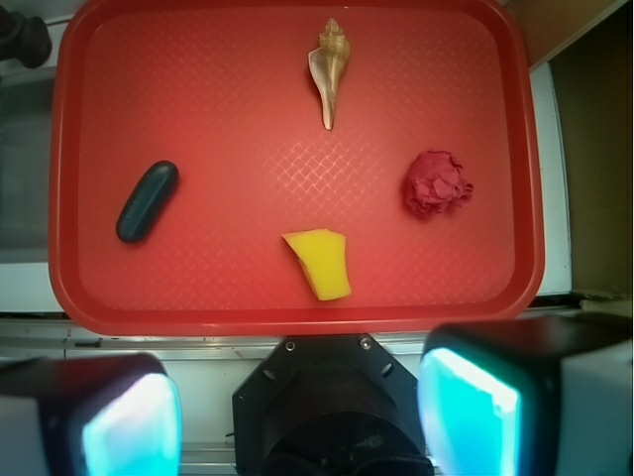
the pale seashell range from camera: 0.274 m
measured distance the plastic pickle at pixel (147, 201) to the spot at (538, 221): 0.333 m
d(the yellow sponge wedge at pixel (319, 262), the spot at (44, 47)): 0.351 m
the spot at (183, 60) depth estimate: 0.288 m
